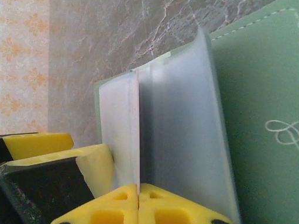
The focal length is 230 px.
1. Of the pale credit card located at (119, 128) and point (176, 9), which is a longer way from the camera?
pale credit card located at (119, 128)
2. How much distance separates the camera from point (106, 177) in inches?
5.4
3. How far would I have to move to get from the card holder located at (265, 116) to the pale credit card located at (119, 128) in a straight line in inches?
3.8
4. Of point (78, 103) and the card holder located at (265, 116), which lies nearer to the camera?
card holder located at (265, 116)
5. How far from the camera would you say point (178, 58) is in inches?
3.9
